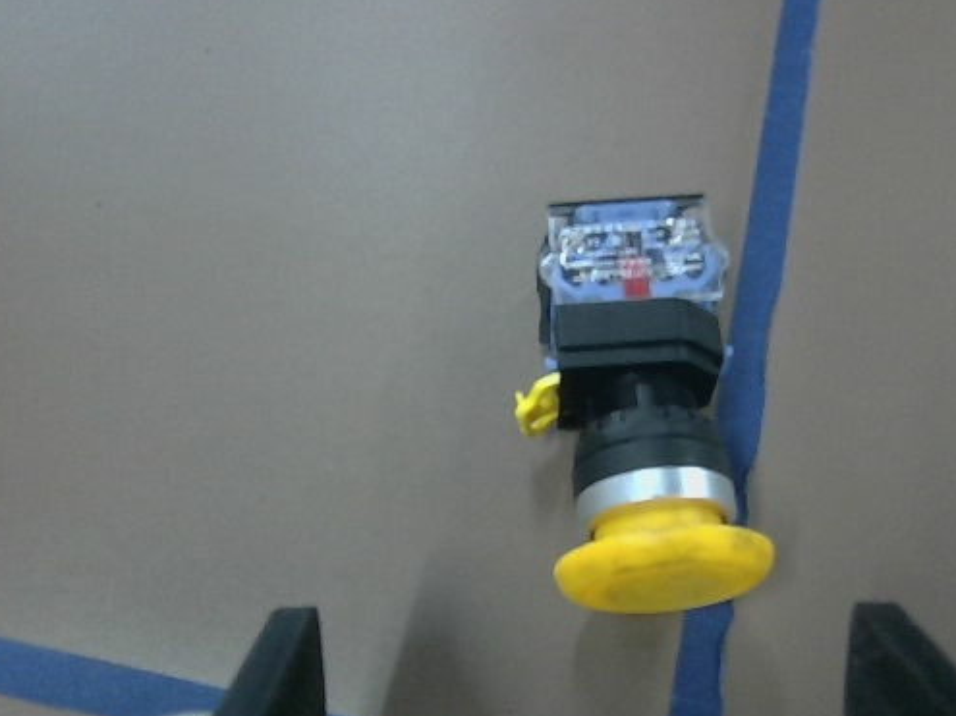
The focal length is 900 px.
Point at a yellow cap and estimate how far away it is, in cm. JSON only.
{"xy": [667, 554], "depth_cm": 14.8}
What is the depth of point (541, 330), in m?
0.194
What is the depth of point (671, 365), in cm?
16.8
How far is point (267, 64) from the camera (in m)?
0.235
